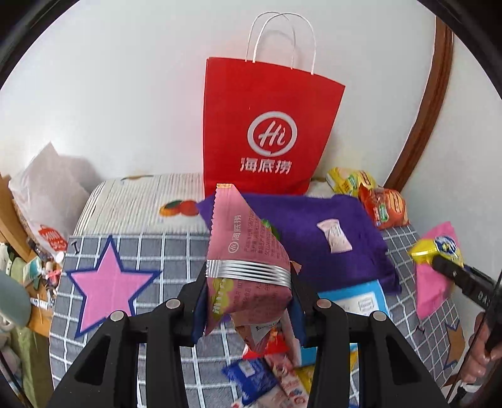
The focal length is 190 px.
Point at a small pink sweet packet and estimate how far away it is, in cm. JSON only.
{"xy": [248, 264], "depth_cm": 8.7}
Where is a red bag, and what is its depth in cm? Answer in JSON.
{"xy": [269, 116], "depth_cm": 26.9}
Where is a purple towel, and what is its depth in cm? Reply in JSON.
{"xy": [295, 216], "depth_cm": 37.8}
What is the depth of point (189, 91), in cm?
31.1
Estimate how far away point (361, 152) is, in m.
0.498
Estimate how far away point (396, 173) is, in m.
0.567
